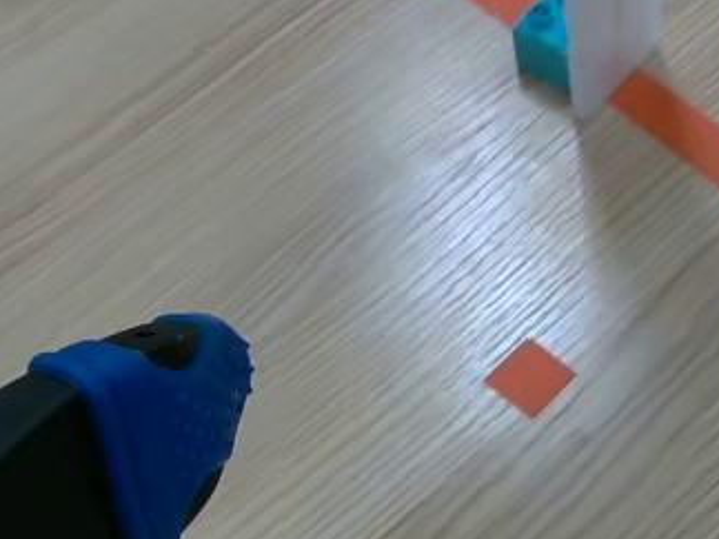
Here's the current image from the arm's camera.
**Question:** how much deeper in the frame is the spot at pixel <56, 60> than the spot at pixel <342, 211>
Measure in millimeters. No need to be exact.
**Answer:** 68mm

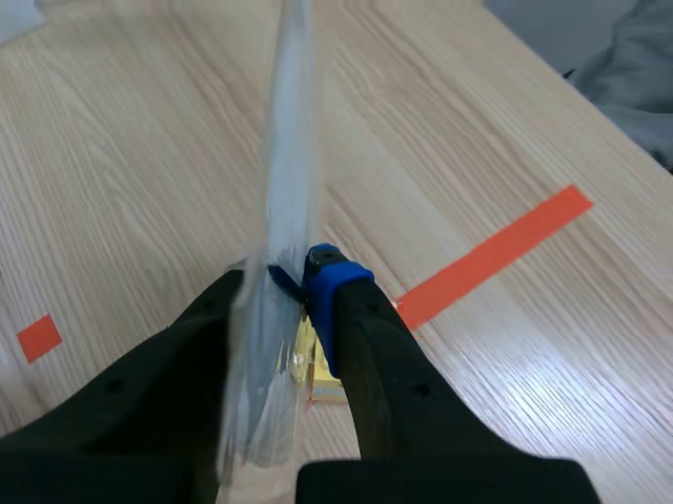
**Question:** how much deeper in the frame is the spot at pixel <589, 172> than the spot at pixel <306, 427>
Measure in millimeters. No need to be exact.
**Answer:** 64mm

